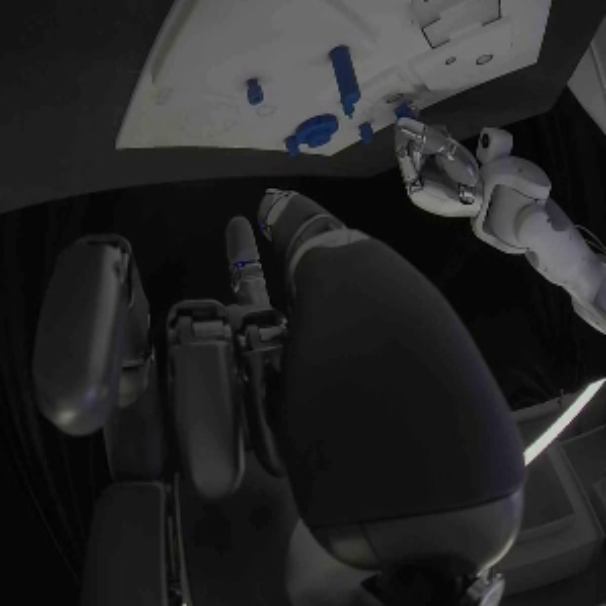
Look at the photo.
> Of the two, the surface at 144,17 and the surface at 193,126, which is closest to the camera?
surface at 144,17
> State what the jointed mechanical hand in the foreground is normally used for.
Grasping and handling objects
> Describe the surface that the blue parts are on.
A pale white or grey panel
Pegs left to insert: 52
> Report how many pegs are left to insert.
There are 52 pegs left to insert.
> What's the distance from my viewpoint to the board located at 343,17? Use m. Digits only.
0.14
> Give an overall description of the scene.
A large dark robotic hand fills the foreground, with its jointed fingers in view. Beyond it, several blue parts sit on a pale panel, and a second, lighter robot arm reaches toward the panel from the right. The surroundings are mostly dark, with a bright strip and some bin-like shapes at the lower right.
